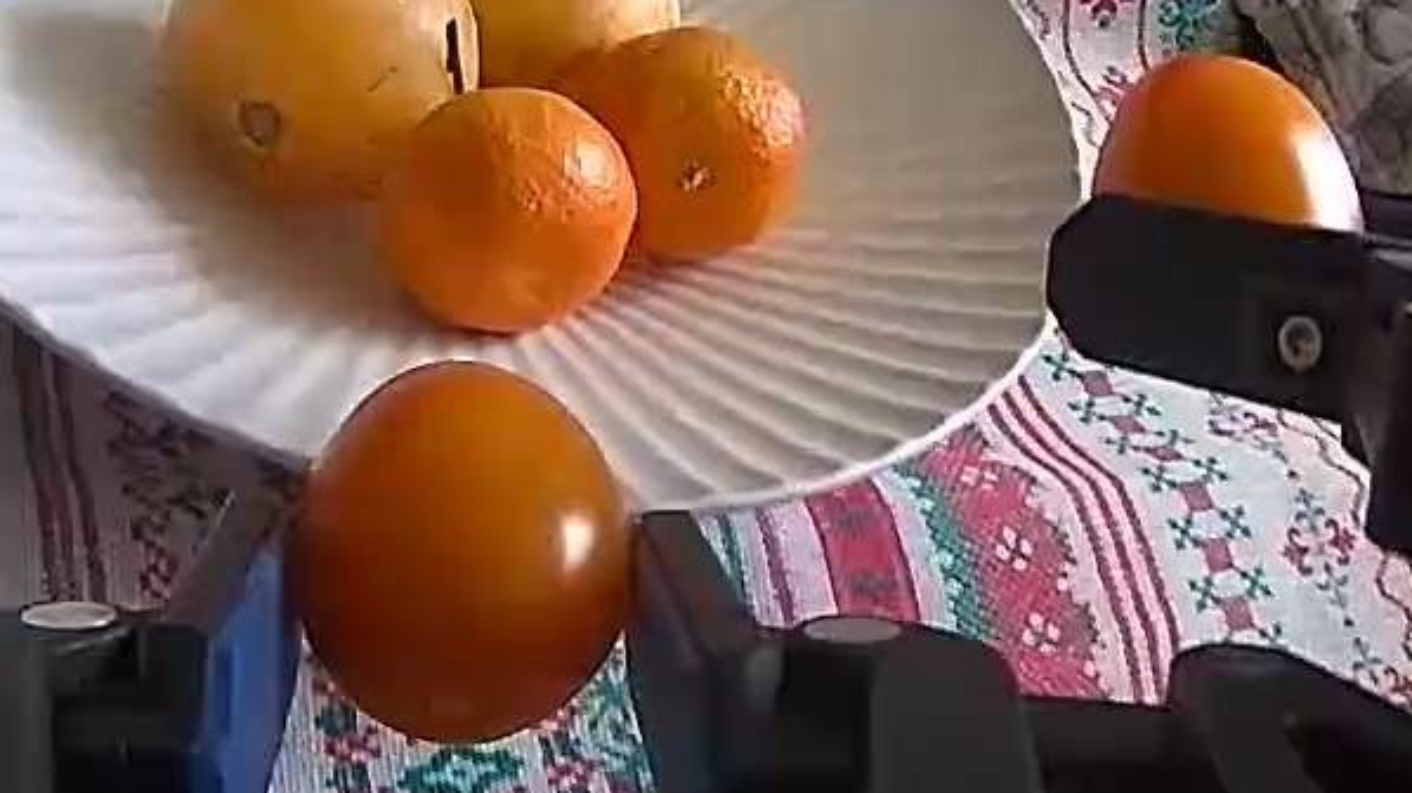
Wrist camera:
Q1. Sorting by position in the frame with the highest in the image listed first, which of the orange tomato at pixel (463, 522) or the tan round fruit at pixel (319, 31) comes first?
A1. the tan round fruit

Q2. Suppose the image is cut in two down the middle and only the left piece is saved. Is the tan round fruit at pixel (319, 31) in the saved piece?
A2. yes

